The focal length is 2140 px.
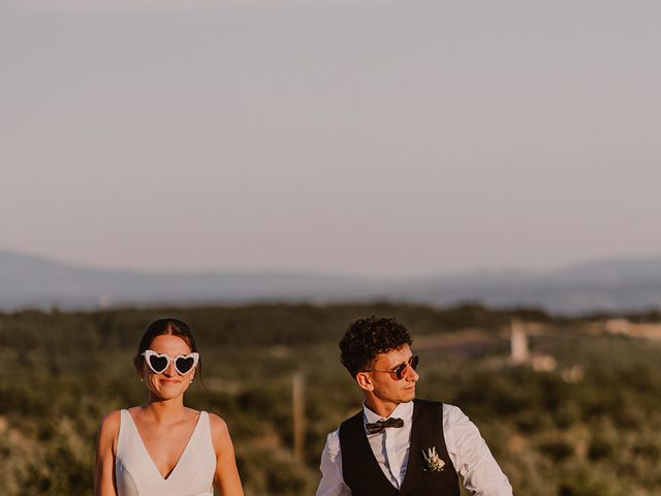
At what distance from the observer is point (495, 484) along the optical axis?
25.3 feet

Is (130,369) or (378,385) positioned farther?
(130,369)

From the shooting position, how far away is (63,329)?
112ft

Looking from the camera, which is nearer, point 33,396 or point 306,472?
point 306,472

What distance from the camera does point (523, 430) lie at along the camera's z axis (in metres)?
48.8

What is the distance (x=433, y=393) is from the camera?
198 feet

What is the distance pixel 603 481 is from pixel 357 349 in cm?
2158

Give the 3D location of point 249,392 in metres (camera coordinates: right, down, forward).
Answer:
(-2.15, 3.82, 56.65)

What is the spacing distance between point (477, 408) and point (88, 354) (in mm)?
10484

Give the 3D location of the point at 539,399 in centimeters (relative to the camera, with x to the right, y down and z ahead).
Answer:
(533, 386, 5450)

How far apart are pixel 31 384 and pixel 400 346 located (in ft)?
128

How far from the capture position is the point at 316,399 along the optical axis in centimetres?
5567

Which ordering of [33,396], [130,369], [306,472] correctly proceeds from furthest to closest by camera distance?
[130,369] → [33,396] → [306,472]

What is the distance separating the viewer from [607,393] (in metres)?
54.5

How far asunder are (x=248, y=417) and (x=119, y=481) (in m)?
43.3

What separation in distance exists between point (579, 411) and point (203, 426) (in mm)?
43419

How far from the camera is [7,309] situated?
28.2 m

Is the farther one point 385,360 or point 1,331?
point 1,331

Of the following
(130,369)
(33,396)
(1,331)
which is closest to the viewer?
(1,331)

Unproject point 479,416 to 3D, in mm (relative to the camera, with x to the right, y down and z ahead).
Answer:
(3604, 4078, 51596)

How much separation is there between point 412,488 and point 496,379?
5172cm

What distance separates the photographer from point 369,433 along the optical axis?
8.02 meters

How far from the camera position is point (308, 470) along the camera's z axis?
3688cm
